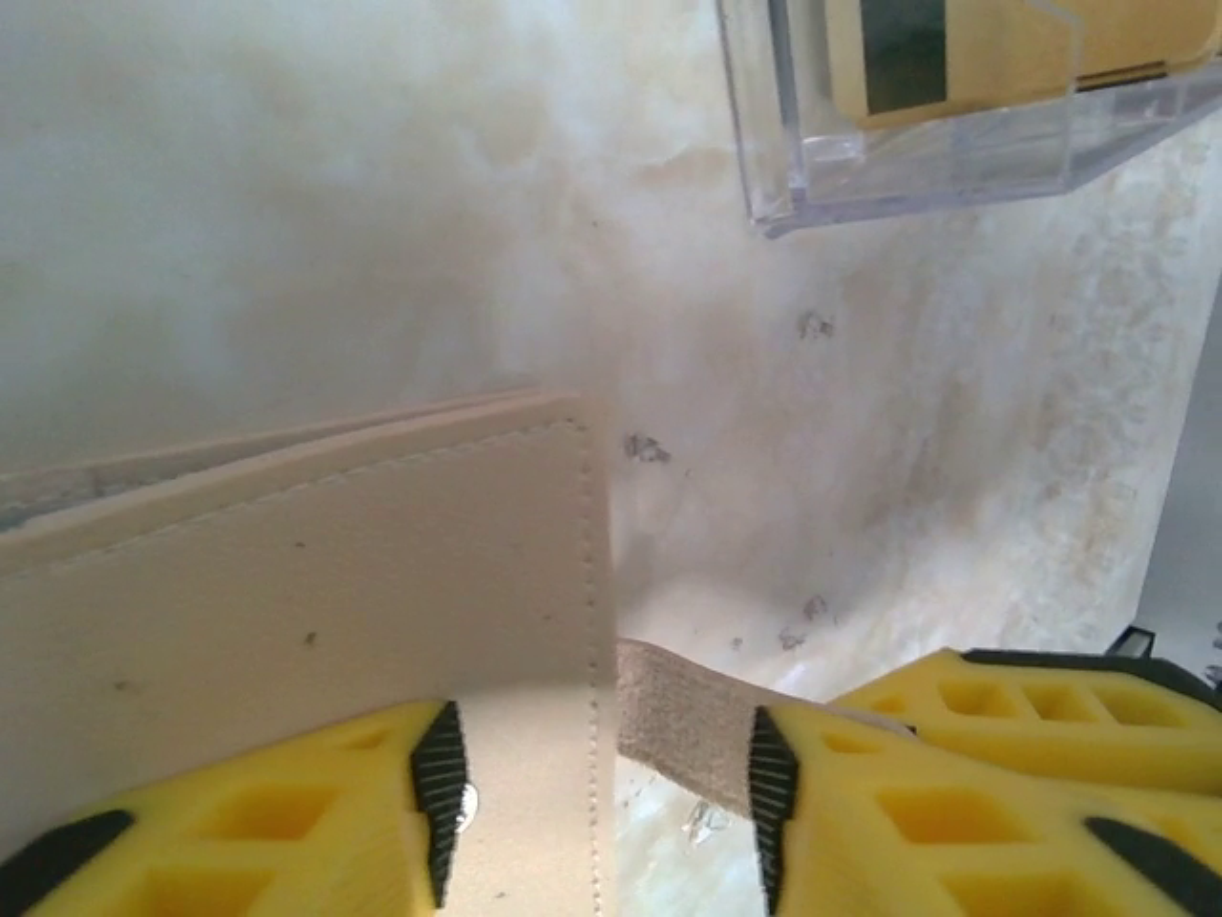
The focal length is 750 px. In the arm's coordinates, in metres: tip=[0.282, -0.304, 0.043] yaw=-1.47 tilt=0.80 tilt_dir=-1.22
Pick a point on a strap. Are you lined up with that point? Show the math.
Strap: at (688, 717)
Going straight down, the gripper lands at: (554, 707)
Offset right in the picture ~ 0.020 m
Offset up in the picture ~ -0.008 m
Picture right, in the arm's axes = (cos(yaw), sin(yaw)) = (cos(-1.47), sin(-1.47)) = (0.101, -0.995)
Picture up, in the arm's axes = (-sin(yaw), cos(yaw)) = (0.995, 0.101)
Move = offset right * picture right + offset up * picture up = 0.020 * (0.101, -0.995) + (-0.008) * (0.995, 0.101) = (-0.006, -0.021) m
Goal = tip + move = (0.282, -0.304) + (-0.006, -0.021) = (0.276, -0.325) m
Length of the move = sqrt((-0.006)**2 + (-0.021)**2) = 0.022 m
Lined up (within 0.02 m)? 0.022 >= 0.02, so no
